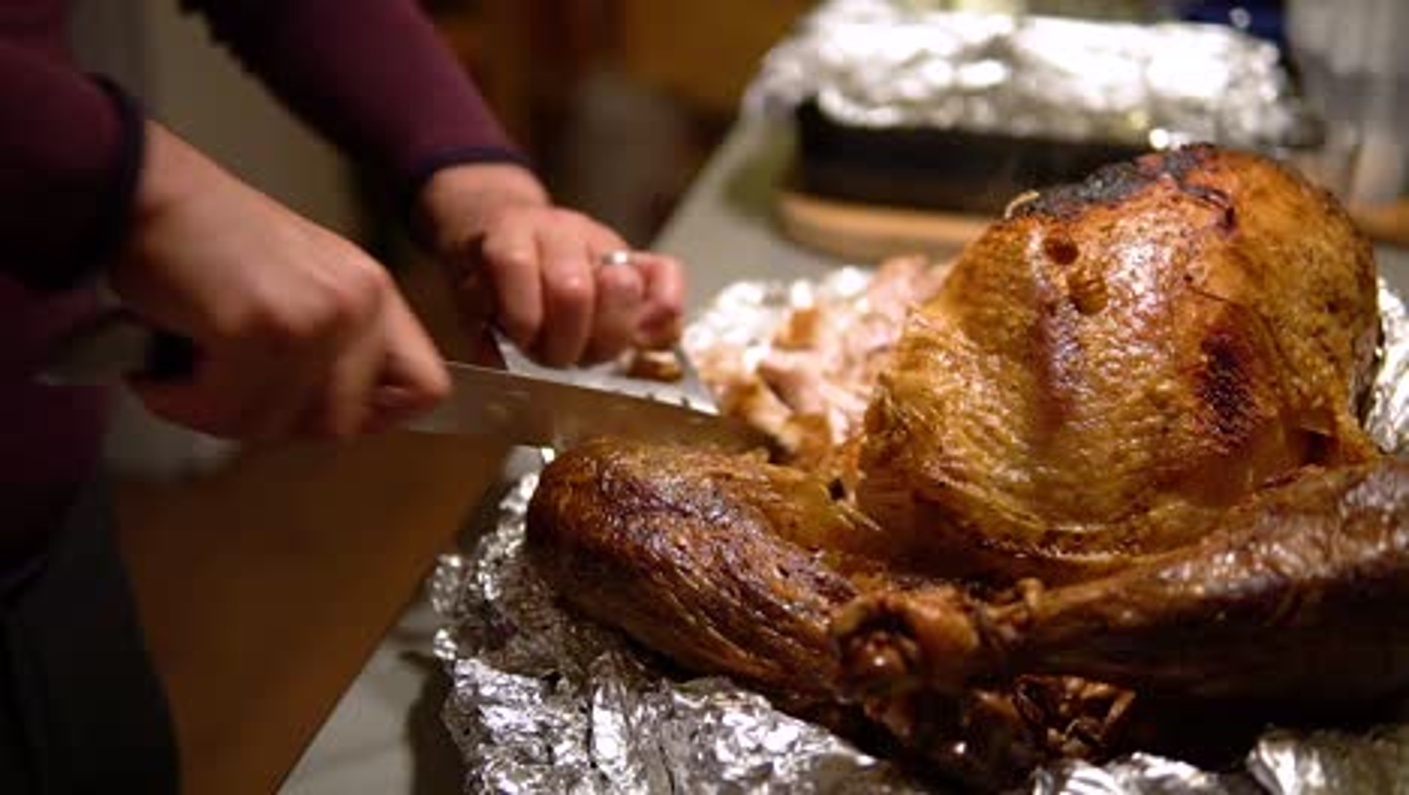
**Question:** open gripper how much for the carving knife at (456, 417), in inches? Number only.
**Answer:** 1.1

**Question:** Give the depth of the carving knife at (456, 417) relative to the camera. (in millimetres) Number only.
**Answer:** 1046

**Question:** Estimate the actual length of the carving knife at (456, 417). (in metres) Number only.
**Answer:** 0.300

